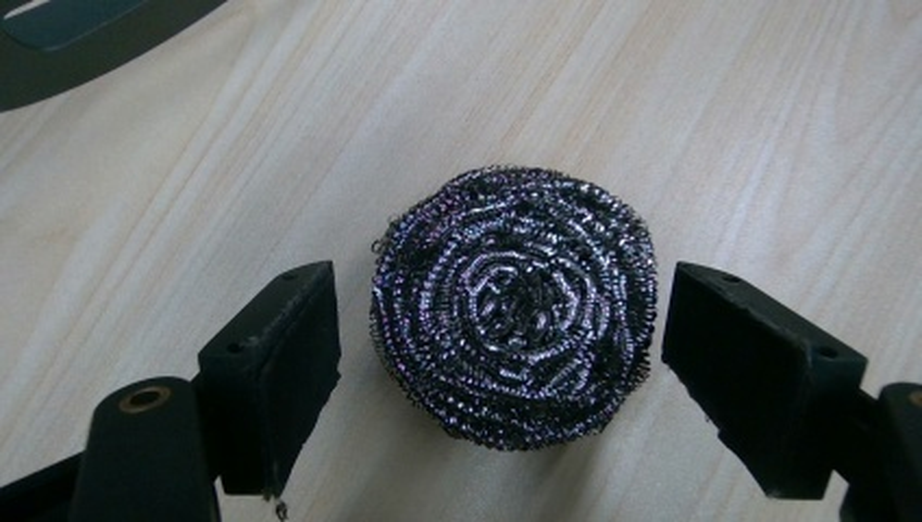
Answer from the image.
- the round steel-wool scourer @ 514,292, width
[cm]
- Around 5.5 centimetres
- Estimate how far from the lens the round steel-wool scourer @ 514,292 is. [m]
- Around 0.088 metres
